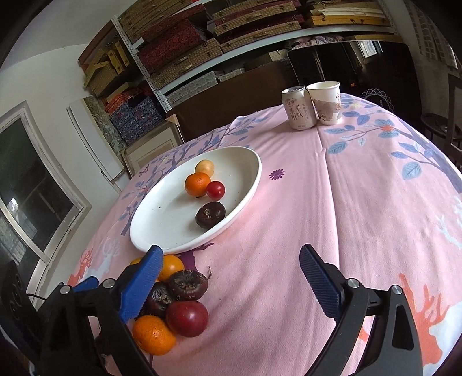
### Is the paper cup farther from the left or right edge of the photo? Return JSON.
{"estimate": "left"}

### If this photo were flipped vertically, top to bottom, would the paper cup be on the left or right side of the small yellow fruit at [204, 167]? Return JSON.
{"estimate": "right"}

